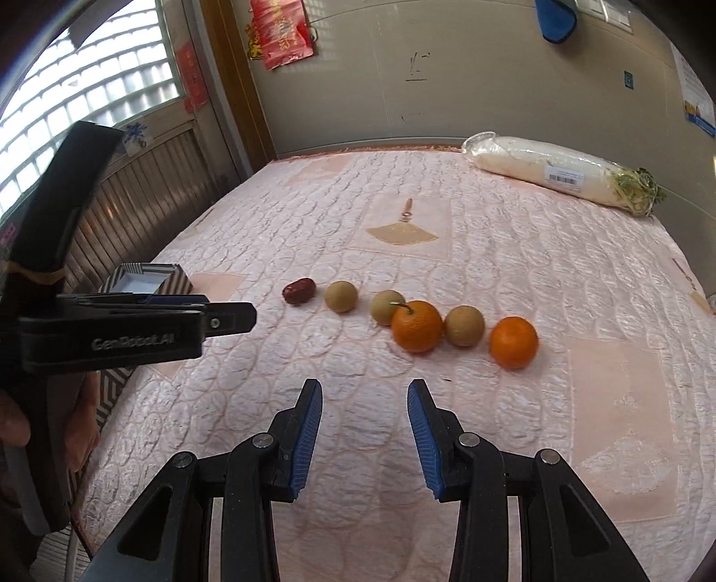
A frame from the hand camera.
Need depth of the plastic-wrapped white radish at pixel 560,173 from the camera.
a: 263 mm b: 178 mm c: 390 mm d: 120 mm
a: 263 mm
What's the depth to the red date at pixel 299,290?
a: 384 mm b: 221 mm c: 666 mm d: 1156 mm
b: 221 mm
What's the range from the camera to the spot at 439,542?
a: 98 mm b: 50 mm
a: 98 mm
